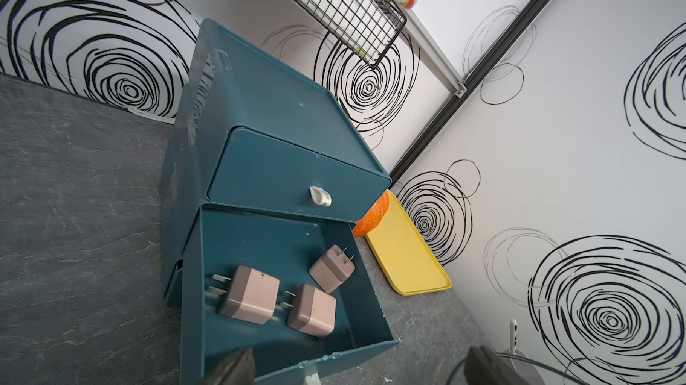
Could you work out how far sideways the hand must move to line up with the speckled orange pumpkin at [373, 222]? Answer: 2.9 centimeters to the right
How far is it, along the gripper's heading, from the fingertips to the speckled orange pumpkin at [373, 222]? Answer: 39.7 centimeters
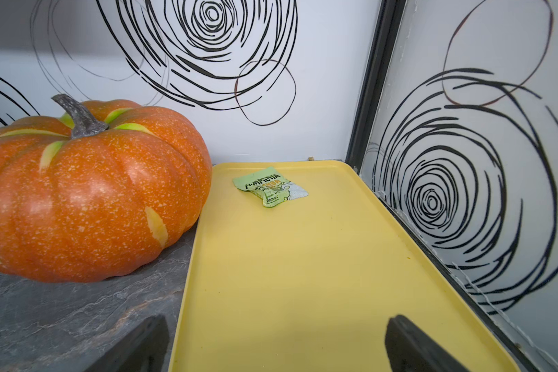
Could you work out how far sideways the hand must move to line up with the smooth yellow tray at [305, 271]? Answer: 3.0 centimeters to the right
How far is it, along the gripper's heading, from the fingertips to the orange pumpkin at [74, 203]? Answer: 8.9 centimeters
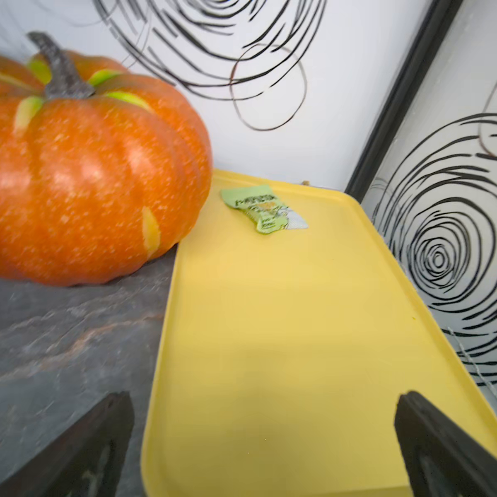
Could you work out how far sideways the hand must move to line up with the orange pumpkin at [50, 185]? Answer: 12.4 centimeters to the left
How far is it, along the gripper's heading, from the fingertips to the orange pumpkin at [50, 185]? Answer: 9.3 centimeters
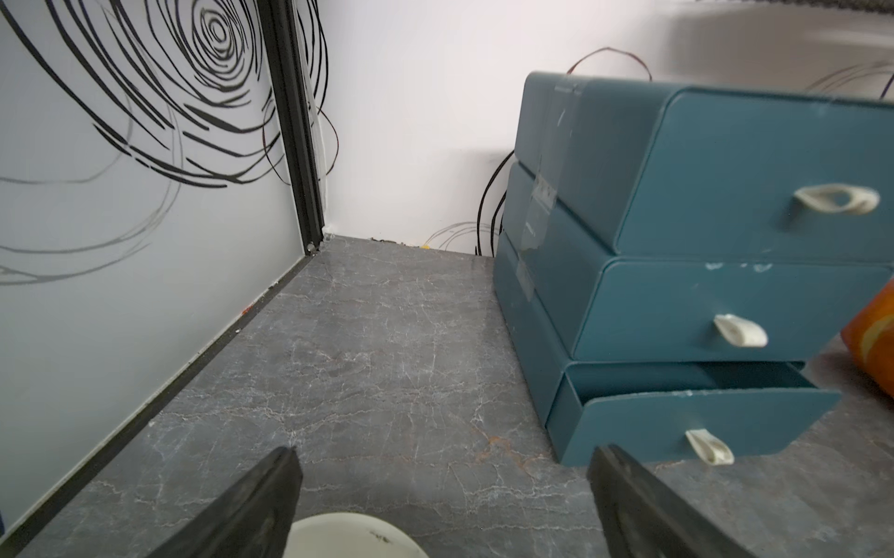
Could you work out how far sideways the hand must move to line up with the pale loop handle at [740, 330]? Answer: 17.3 centimeters to the right
How far is it, along the gripper's heading, from the fingertips to the pale loop handle at [740, 330]? Answer: 8.8 centimeters
